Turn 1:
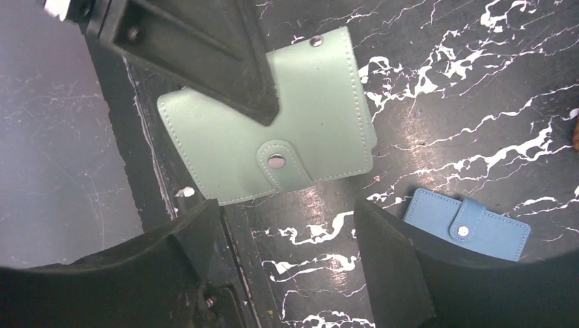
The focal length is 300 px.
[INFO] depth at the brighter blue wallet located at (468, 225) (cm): 27.6
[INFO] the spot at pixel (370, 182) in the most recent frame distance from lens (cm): 32.4
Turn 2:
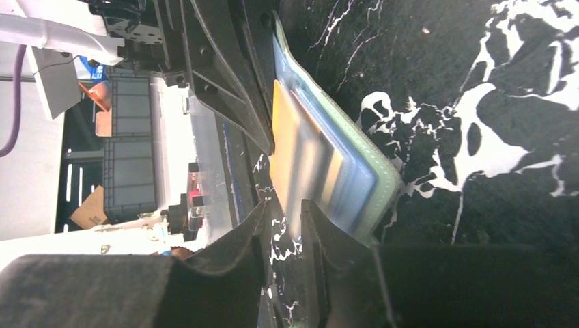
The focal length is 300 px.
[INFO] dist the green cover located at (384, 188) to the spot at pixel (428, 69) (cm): 4.6
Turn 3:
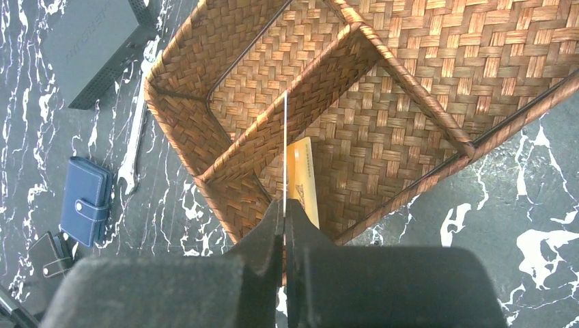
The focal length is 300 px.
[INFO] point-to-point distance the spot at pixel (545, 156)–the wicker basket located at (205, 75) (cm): 27.0
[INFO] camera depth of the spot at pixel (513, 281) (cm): 20.3
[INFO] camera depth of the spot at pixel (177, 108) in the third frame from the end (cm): 15.3
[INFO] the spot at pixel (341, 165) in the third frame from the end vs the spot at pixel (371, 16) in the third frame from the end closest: spot at pixel (341, 165) in the third frame from the end
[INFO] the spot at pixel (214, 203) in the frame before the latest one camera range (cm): 61.6
